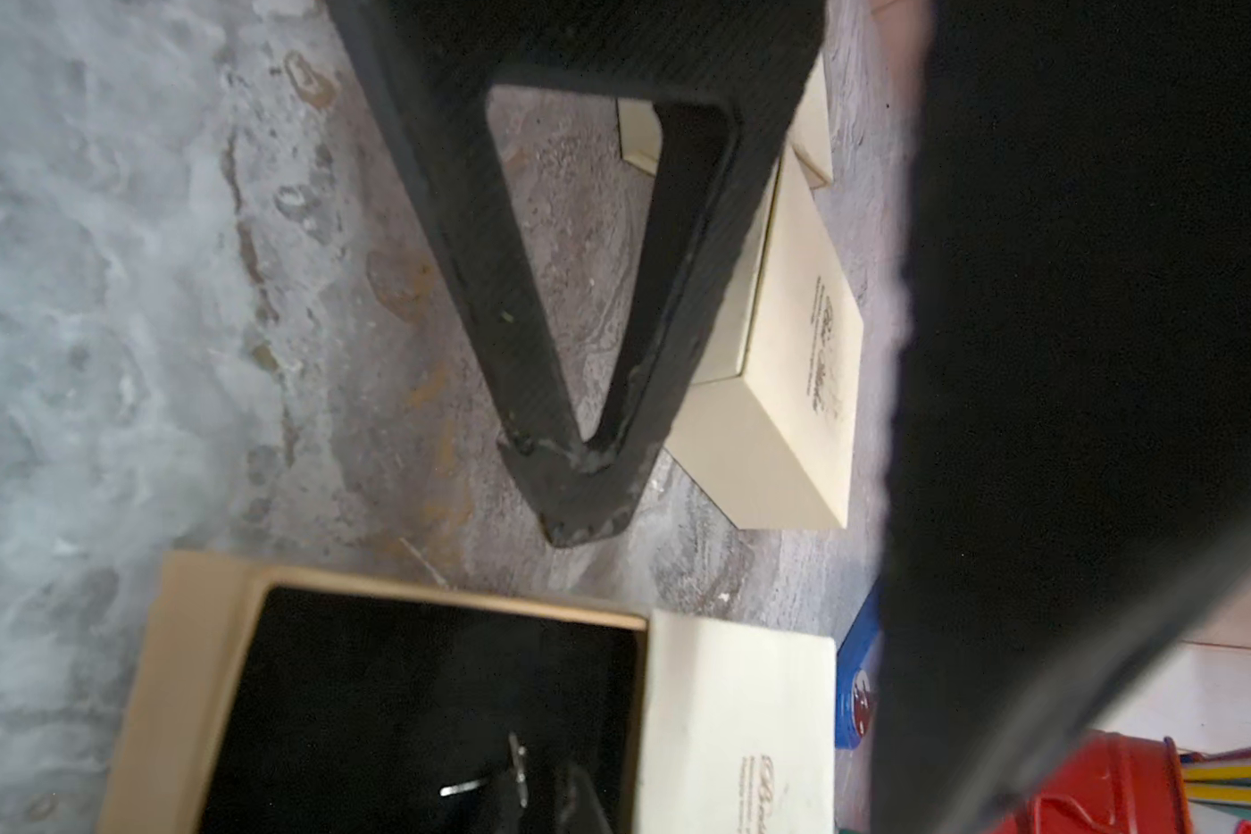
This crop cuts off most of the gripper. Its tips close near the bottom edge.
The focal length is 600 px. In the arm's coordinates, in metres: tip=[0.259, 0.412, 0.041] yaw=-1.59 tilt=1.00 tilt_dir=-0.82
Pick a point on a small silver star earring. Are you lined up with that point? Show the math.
Small silver star earring: at (516, 766)
Spot straight below the gripper: (535, 803)
Gap right in the image ≈ -0.006 m
Gap up in the image ≈ 0.007 m
Image right, in the arm's axes = (cos(yaw), sin(yaw)) = (cos(-1.59), sin(-1.59)) = (-0.019, -1.000)
Image up, in the arm's axes = (-sin(yaw), cos(yaw)) = (1.000, -0.019)
Move = gap right * image right + gap up * image up = -0.006 * (-0.019, -1.000) + 0.007 * (1.000, -0.019) = (0.007, 0.006) m
Target = tip + move = (0.259, 0.412) + (0.007, 0.006) = (0.266, 0.418) m
Length of the move = sqrt(0.007^2 + 0.006^2) = 0.009 m
Lined up (within 0.02 m)? 0.009 < 0.02, so yes
